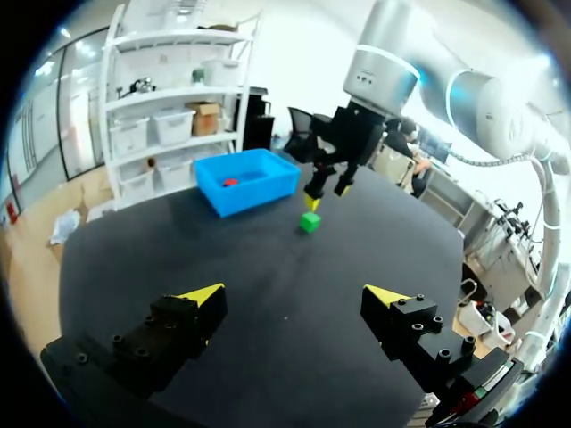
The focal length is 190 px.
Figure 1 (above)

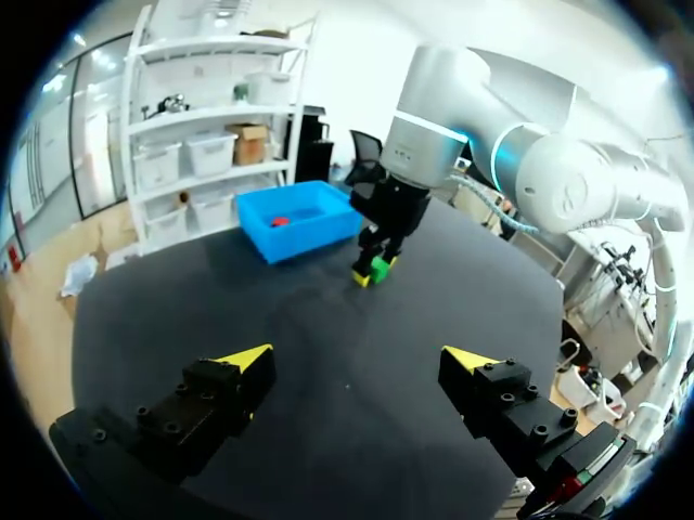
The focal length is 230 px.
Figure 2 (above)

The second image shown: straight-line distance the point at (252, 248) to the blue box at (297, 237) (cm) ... 9.8
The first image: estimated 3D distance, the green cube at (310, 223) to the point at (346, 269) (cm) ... 12.1
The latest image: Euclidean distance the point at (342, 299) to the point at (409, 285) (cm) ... 13.7
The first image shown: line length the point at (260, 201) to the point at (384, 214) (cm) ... 37.9
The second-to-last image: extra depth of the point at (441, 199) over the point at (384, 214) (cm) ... 149.1
